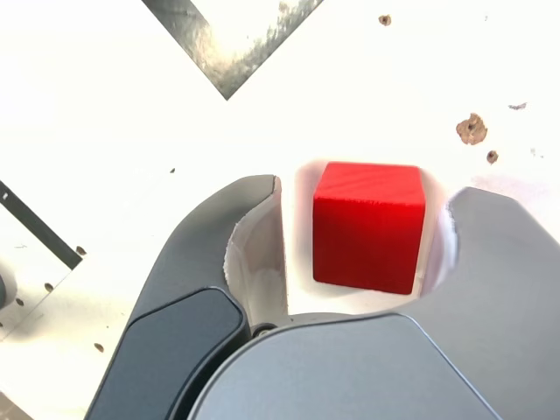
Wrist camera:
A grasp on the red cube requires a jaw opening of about 3.8 centimeters.
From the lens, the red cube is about 12.0 centimeters away.
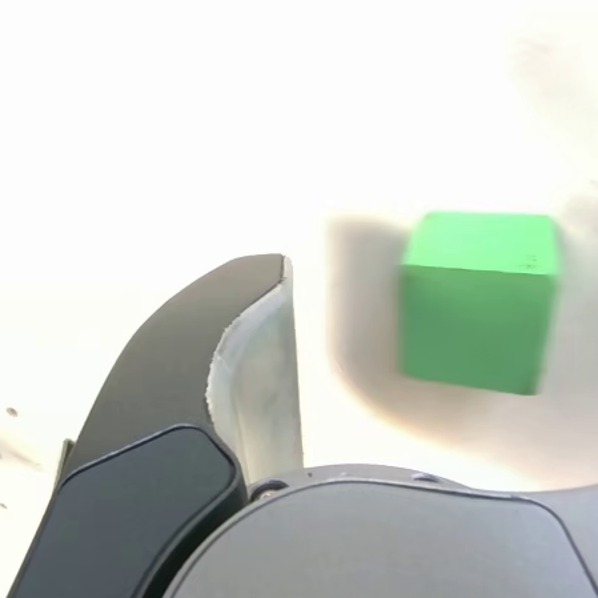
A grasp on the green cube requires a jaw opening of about 4.0 centimeters.
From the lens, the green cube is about 13.9 centimeters away.
